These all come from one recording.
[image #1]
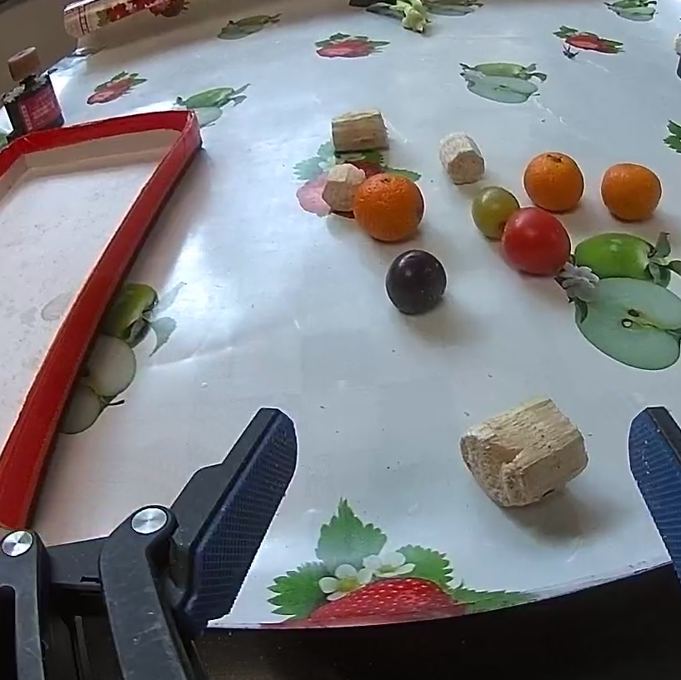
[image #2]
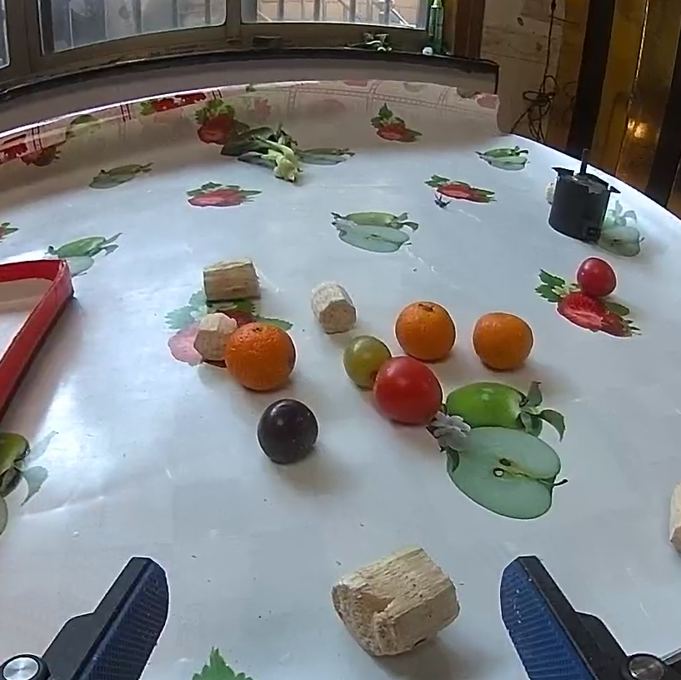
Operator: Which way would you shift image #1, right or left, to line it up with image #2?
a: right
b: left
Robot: b
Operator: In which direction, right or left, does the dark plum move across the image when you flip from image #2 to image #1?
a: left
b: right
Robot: b
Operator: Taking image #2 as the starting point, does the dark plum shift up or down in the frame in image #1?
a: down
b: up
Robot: b
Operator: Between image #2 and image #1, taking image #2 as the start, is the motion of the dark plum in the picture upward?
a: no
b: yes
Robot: b
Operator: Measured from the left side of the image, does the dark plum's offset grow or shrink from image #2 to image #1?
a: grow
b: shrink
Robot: a
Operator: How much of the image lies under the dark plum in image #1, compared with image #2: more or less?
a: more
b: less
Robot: a
